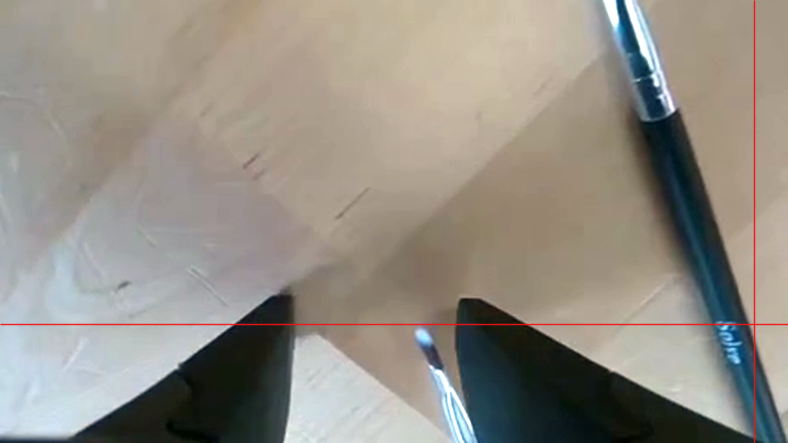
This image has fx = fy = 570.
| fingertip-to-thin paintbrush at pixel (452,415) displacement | right 1.6 cm, down 2.3 cm and forward 0.2 cm |
